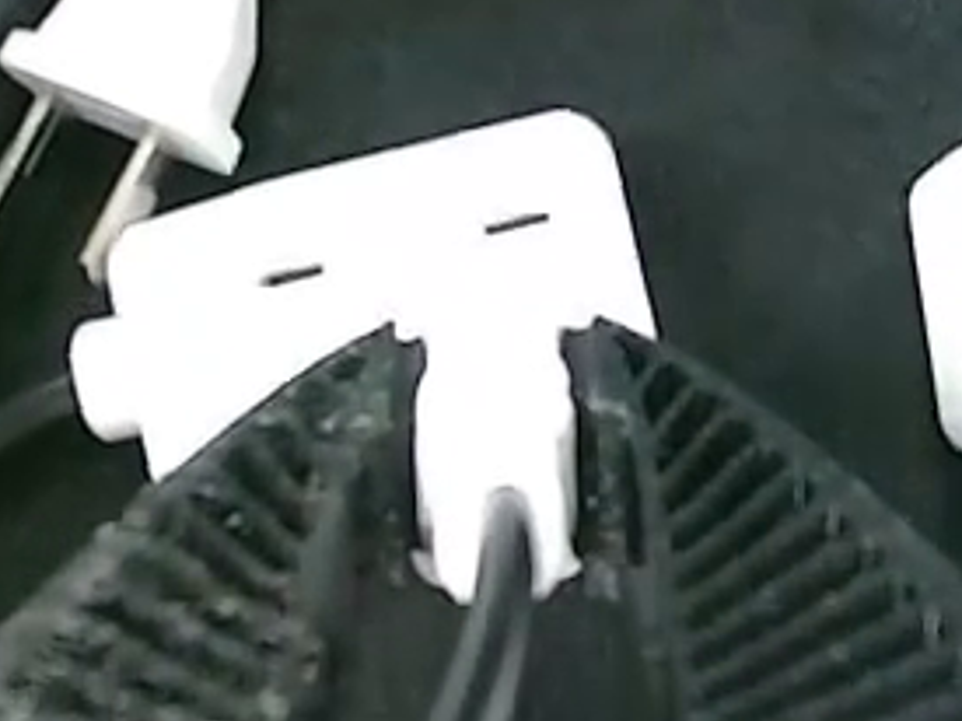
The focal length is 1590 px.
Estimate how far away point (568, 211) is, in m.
0.155
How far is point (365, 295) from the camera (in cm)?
15.3
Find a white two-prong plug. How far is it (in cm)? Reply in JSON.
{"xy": [148, 43], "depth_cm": 15.6}
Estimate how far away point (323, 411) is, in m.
0.120
